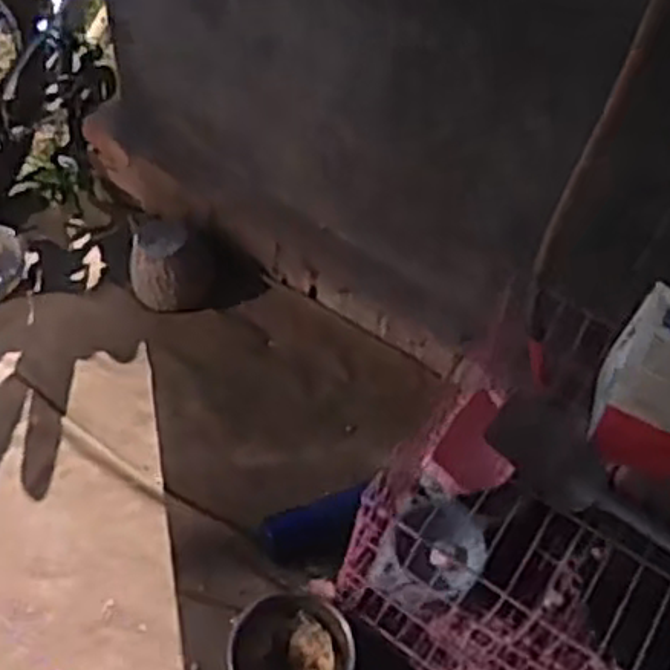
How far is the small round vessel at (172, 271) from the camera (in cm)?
158.3
